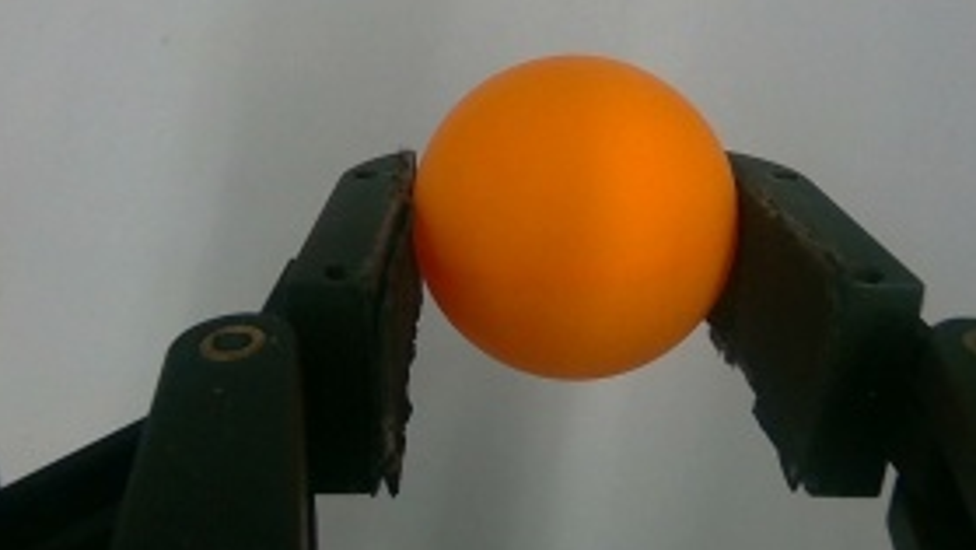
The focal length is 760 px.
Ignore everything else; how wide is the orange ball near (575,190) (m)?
I'd put it at 0.034 m.

